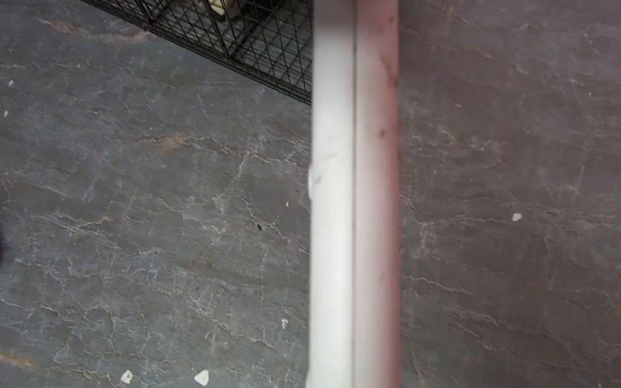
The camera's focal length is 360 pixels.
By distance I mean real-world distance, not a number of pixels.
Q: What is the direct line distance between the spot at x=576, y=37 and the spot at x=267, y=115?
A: Straight line: 28.3 centimetres.
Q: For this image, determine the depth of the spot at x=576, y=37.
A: Roughly 31.3 centimetres from the viewpoint.
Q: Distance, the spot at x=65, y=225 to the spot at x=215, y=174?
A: Roughly 11.3 centimetres.
